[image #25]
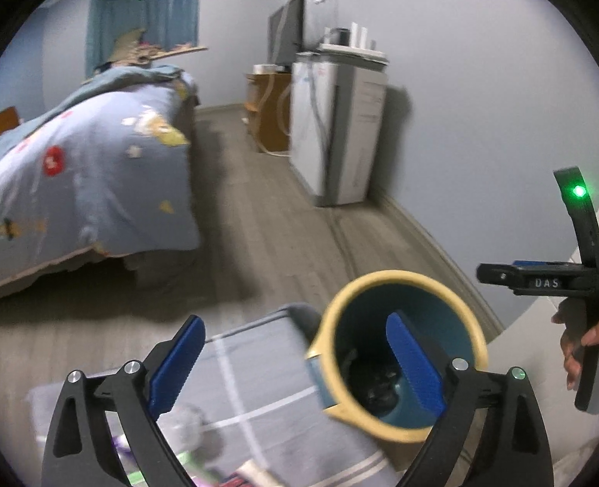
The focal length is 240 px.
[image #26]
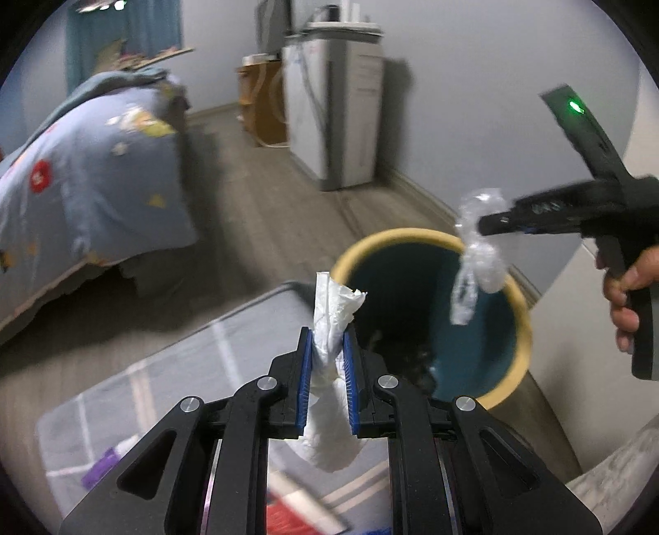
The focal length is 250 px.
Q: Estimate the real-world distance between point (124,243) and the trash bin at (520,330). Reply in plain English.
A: Straight line: 67.9 centimeters.
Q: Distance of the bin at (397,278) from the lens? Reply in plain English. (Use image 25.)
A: Looks like 35.0 centimeters.
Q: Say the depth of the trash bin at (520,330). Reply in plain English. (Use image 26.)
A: Roughly 23.9 centimeters from the viewpoint.
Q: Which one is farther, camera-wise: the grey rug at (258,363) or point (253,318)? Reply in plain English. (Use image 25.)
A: Point (253,318), I'd say.
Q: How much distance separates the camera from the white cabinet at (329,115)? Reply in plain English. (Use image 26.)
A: The white cabinet at (329,115) sits about 70.1 centimeters away.
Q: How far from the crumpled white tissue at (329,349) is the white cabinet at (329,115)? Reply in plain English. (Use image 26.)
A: I'd say 79.8 centimeters.
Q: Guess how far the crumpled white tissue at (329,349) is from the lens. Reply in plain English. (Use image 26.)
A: Looks like 11.3 centimeters.
